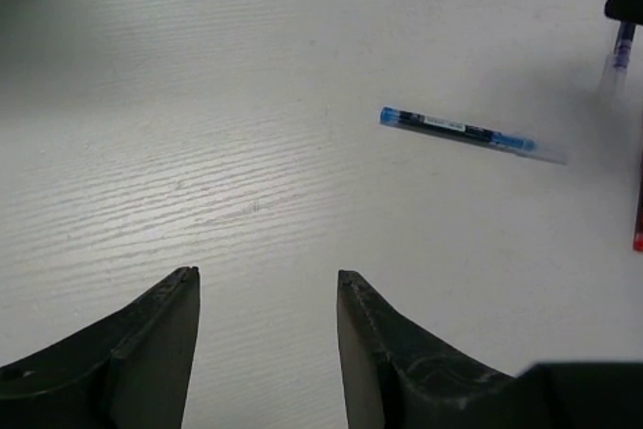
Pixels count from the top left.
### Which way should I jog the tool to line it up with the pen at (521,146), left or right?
right

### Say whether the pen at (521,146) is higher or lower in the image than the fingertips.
higher

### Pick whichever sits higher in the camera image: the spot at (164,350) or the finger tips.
the finger tips

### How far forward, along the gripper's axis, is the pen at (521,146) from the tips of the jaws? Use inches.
7.8

